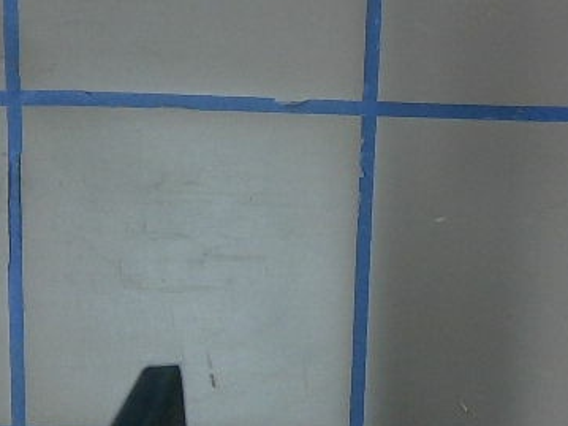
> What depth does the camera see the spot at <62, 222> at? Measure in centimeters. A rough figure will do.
52 centimeters
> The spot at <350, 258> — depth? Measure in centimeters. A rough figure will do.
51 centimeters
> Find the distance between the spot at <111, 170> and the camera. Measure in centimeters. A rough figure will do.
51 centimeters
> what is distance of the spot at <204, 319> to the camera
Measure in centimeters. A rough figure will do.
52 centimeters
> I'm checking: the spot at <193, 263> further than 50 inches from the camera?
no
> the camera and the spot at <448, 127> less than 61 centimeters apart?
yes
